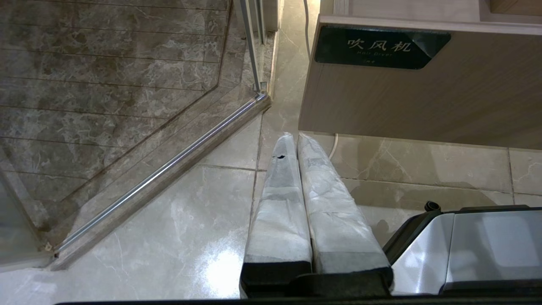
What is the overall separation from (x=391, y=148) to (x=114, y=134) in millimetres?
656

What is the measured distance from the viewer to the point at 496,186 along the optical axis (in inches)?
24.29

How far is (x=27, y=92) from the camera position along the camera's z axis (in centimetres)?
68.4

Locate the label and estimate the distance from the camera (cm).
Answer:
(377,45), 22.0 cm

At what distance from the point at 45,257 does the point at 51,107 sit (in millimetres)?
354

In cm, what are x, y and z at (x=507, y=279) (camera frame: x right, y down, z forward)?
(30.9, 15.9, 35.1)

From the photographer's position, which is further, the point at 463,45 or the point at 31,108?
the point at 31,108

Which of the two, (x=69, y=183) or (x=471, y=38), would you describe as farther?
(x=69, y=183)

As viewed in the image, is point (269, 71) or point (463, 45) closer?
point (463, 45)

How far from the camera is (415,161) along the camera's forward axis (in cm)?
63.7

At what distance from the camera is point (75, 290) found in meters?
0.580

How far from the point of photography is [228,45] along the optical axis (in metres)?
0.712

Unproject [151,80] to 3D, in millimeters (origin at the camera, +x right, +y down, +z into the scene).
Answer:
(-296, -191, 684)

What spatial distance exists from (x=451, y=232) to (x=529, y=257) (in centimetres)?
10.0

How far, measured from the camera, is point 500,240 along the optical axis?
363mm

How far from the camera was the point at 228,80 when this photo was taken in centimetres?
68.5

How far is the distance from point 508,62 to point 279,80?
518 millimetres

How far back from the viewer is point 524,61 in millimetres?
223
